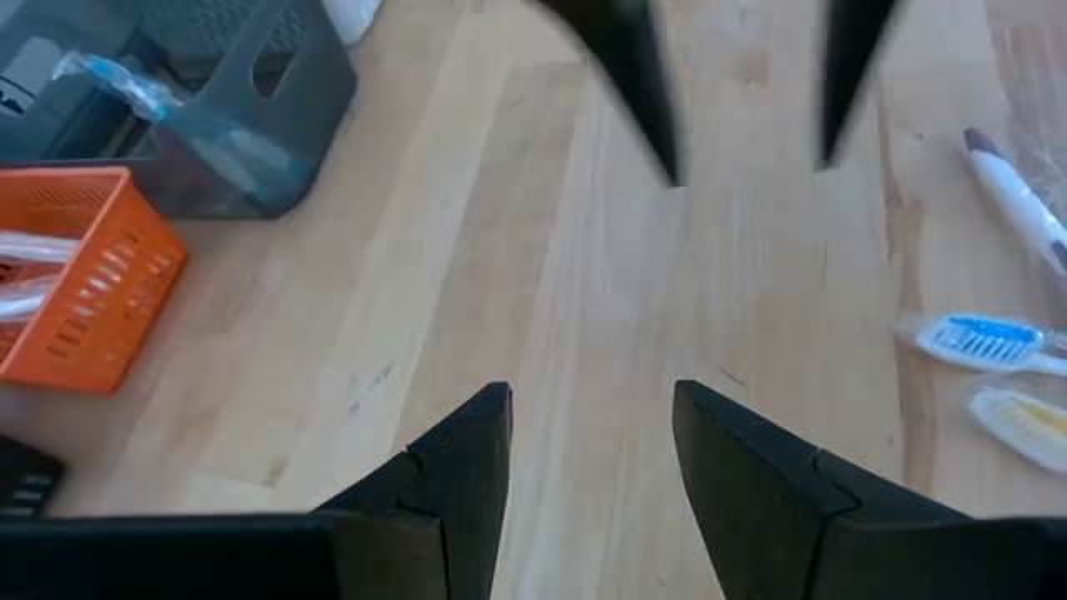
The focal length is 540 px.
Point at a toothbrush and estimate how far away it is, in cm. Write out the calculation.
Location: (979, 342)
Edge pixels: (988, 371), (997, 318)
Size in pixels = sqrt((997 - 988)^2 + (371 - 318)^2) = 54 px
Physical size: about 1.8 cm
Distance = focal length * physical size / size in pixels = 540 * 1.8 / 54 = 18.0 cm
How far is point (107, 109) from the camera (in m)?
0.376
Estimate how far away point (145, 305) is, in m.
0.284
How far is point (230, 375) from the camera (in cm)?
26.3
